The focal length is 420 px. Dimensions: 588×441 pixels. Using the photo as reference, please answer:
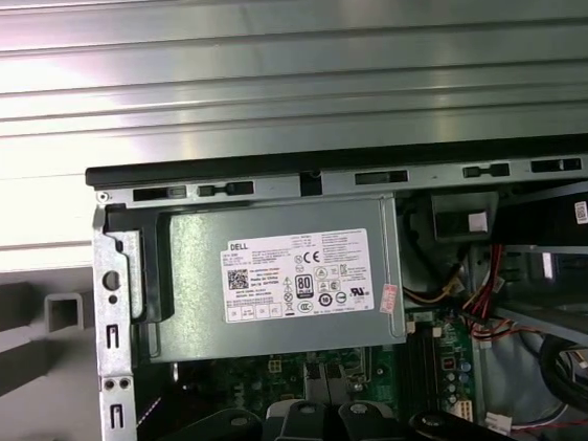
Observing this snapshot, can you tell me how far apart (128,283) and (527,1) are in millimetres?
429

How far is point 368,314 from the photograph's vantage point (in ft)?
0.705

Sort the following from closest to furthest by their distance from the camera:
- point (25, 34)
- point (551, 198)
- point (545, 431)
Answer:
point (551, 198)
point (545, 431)
point (25, 34)

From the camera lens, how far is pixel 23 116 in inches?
14.92

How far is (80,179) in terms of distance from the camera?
0.376 meters

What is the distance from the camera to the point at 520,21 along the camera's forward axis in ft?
1.272

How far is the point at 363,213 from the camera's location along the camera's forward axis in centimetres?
21.7

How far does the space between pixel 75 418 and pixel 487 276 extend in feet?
1.204

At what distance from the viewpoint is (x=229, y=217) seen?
0.709 feet

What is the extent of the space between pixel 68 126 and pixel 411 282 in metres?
0.341

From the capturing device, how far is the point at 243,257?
8.49 inches

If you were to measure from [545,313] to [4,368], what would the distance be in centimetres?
39.6

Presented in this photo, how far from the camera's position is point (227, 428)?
0.100m

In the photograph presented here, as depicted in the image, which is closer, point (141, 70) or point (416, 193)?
point (416, 193)

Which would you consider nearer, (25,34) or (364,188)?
(364,188)

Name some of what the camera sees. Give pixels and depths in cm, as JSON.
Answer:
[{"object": "white sticker", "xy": [277, 281], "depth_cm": 21.5}]

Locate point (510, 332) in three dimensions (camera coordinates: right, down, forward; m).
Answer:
(0.182, 0.094, 0.343)

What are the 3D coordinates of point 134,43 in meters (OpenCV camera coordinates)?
(-0.148, -0.164, 0.383)
